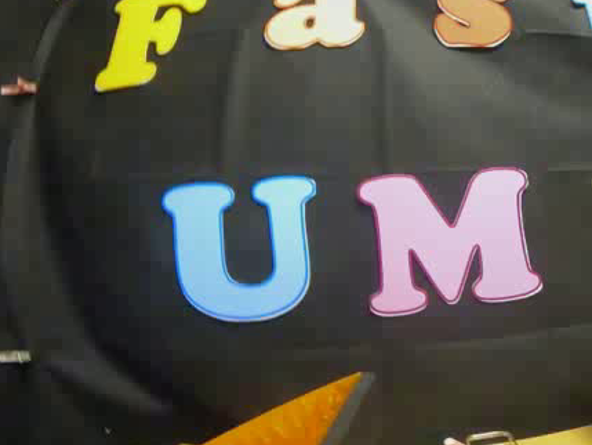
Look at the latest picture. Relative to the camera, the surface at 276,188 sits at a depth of 90.6 cm.
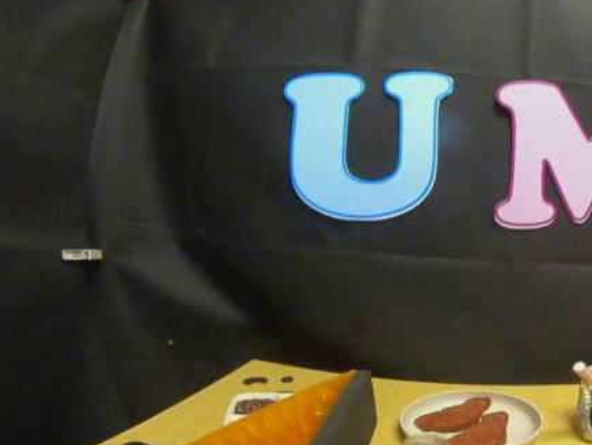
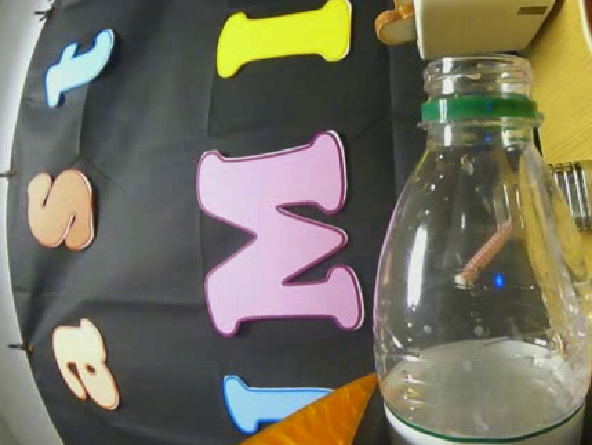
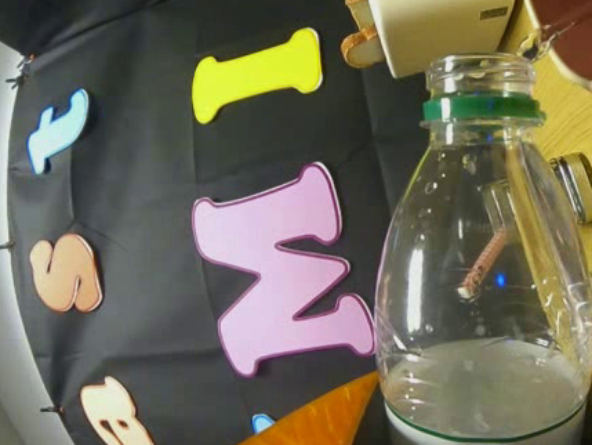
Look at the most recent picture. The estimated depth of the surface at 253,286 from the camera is 79.1 cm.
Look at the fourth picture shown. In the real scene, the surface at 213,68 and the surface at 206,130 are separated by 16.2 cm, point to point.
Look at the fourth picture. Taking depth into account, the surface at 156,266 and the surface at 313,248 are 35.1 cm apart.
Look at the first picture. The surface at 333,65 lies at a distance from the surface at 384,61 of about 11.4 cm.
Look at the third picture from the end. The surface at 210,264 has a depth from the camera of 96.2 cm.
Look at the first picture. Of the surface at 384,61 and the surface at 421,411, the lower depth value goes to the surface at 421,411.
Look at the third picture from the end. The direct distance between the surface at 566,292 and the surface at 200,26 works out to 101.1 cm.
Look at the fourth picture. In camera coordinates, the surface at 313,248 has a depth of 75.5 cm.
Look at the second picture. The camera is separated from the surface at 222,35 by 93.4 cm.
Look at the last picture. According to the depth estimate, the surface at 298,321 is 74.8 cm from the camera.
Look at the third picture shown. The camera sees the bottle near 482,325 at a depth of 9.4 cm.
